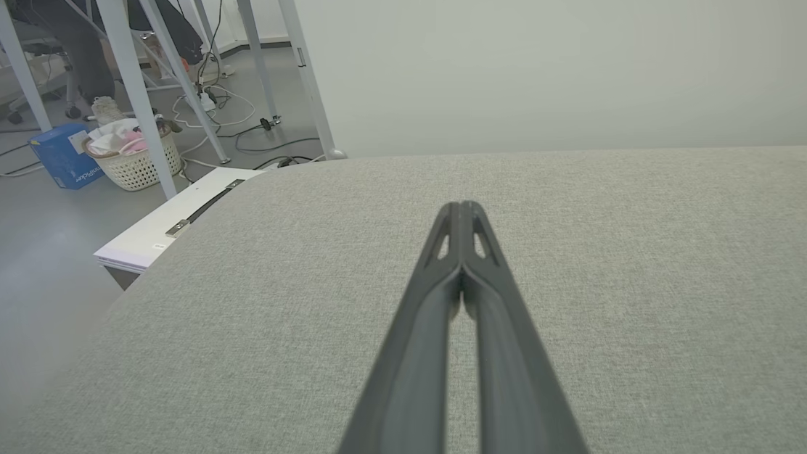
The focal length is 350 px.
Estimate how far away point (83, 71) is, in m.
1.696
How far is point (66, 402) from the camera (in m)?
0.232
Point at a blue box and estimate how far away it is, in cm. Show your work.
Pixel: (72, 167)
Endpoints: (55, 127), (81, 187)
Apparent span = sqrt((81 - 55)^2 + (187 - 127)^2) = 65 px
Actual span: about 23.2 cm
Depth = focal length * actual span / apparent span = 350 * 23.2 / 65 = 124.9 cm
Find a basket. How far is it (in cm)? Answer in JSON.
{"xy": [130, 170], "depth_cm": 115.8}
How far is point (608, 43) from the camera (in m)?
0.574
